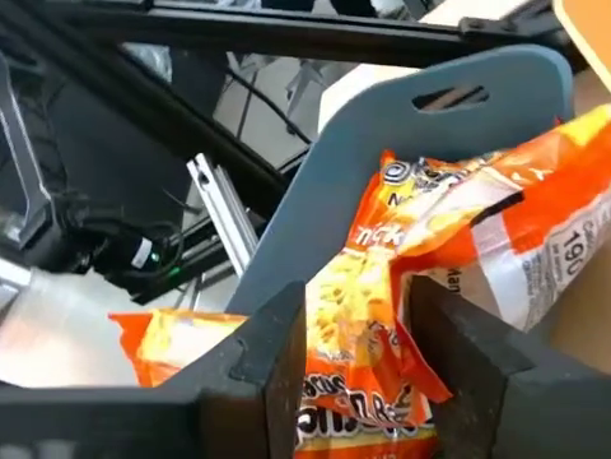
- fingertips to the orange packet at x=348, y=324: 0.008 m
